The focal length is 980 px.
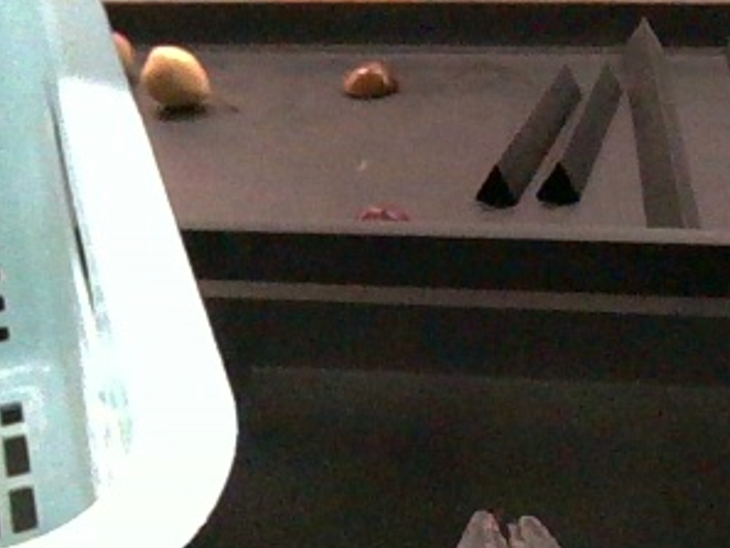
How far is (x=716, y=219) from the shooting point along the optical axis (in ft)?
3.26

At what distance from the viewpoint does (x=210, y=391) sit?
179mm

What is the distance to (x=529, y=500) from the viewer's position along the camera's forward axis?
0.68m

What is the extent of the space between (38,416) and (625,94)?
103.4cm

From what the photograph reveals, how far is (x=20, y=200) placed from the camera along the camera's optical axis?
0.39m

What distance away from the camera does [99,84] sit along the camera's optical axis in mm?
263

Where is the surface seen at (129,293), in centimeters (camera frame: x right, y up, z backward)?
(-4.7, -0.4, -20.0)

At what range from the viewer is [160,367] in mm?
183

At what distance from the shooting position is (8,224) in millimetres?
393

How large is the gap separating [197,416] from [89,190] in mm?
76

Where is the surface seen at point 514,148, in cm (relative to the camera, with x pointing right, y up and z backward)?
(16.7, 13.8, -109.0)

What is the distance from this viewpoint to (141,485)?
0.16m

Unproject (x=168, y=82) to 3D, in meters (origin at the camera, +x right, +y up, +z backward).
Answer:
(-0.255, 0.248, -1.308)

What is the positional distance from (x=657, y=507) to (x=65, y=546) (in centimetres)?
58.0

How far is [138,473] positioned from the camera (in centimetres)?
16.4
